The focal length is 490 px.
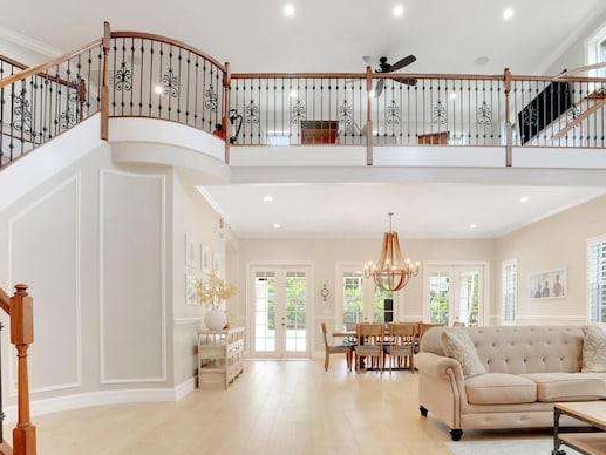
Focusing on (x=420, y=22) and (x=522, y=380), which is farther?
(x=420, y=22)

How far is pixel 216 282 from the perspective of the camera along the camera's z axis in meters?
7.26

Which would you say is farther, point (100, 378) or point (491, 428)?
point (100, 378)

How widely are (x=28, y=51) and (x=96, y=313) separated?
194 inches

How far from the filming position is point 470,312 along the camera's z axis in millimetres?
11869

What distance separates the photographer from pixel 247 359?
11211 millimetres

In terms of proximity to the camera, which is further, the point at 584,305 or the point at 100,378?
the point at 584,305

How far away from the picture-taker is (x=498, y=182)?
6615mm

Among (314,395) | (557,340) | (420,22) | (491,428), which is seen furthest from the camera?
(420,22)

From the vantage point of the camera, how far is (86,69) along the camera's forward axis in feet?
29.1

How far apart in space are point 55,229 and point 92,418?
203 cm

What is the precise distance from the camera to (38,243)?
17.0 ft

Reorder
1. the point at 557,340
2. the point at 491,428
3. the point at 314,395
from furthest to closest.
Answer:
the point at 314,395 > the point at 557,340 > the point at 491,428

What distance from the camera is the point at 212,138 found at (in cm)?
626

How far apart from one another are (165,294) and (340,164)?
2793mm

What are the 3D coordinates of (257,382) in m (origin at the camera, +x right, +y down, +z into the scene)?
(-0.70, 2.39, 7.54)

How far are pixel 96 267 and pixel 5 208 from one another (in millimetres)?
1251

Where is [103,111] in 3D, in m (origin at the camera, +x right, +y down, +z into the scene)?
(-2.33, -1.35, 5.74)

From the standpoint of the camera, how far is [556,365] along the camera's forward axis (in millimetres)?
5043

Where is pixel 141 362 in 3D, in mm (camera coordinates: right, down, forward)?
(-1921, 1609, 5832)

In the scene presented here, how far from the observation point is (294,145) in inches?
258

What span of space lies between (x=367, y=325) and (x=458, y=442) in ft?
14.2

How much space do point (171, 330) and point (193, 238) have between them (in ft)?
4.98
